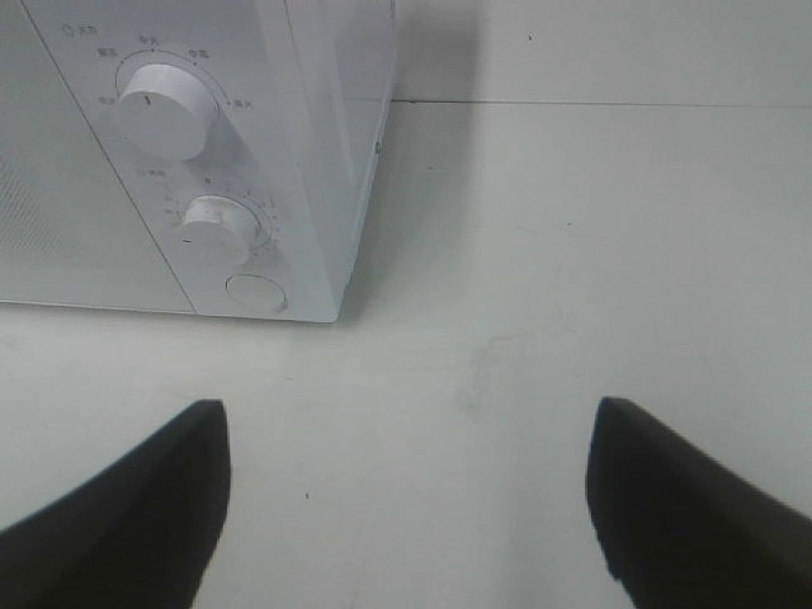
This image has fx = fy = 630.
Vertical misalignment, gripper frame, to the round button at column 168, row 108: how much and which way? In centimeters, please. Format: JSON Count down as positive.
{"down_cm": -4.6}
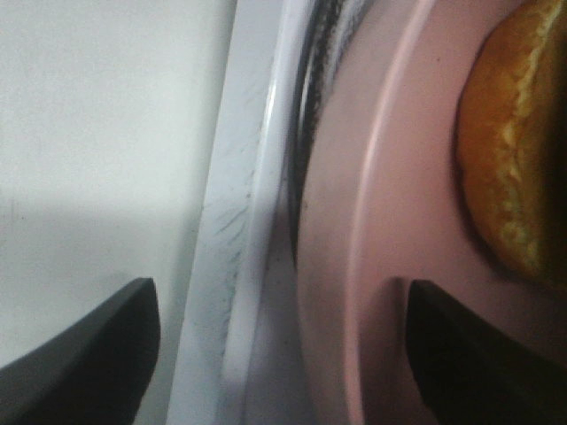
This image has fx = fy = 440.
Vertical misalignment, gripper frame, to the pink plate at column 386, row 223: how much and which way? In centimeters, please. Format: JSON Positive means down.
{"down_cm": -1.9}
